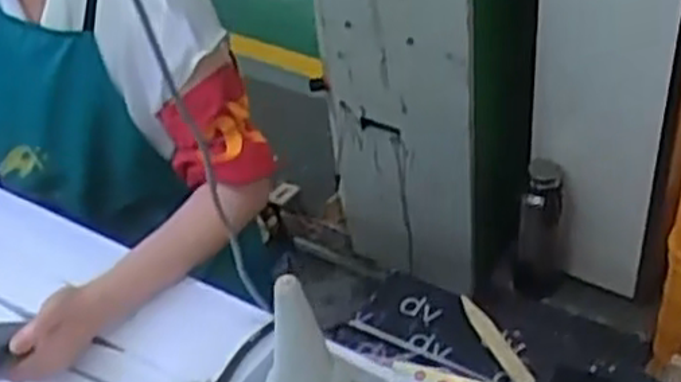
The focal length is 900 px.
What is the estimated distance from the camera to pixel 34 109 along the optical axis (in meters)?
1.14

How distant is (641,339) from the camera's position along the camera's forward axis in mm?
1921

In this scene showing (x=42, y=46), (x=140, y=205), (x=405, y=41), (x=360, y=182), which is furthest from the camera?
(x=360, y=182)

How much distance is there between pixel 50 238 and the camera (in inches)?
45.28

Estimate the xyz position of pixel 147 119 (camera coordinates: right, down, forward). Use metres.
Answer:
(-0.234, -0.088, 1.114)

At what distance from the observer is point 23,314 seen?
3.404 feet

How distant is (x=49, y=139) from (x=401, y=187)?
907mm

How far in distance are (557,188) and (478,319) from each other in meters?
0.71

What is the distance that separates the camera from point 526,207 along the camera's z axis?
5.831 feet

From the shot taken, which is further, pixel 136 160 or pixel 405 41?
pixel 405 41

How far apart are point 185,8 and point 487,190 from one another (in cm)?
102.1

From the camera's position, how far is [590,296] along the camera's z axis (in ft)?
6.31

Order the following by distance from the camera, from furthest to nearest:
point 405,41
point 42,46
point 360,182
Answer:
point 360,182, point 405,41, point 42,46

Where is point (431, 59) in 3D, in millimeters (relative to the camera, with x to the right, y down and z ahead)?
(164, -236, 1607)

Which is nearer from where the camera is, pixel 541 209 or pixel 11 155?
pixel 11 155

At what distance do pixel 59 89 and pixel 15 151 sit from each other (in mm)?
145

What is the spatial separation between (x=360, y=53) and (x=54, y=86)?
0.73 metres

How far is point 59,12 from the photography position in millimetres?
1062

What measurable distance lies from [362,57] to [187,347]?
0.87 meters

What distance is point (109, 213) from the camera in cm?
119.8

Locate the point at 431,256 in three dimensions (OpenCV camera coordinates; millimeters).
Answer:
(205, 146, 2009)

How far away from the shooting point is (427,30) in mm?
1573

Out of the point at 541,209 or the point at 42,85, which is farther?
the point at 541,209
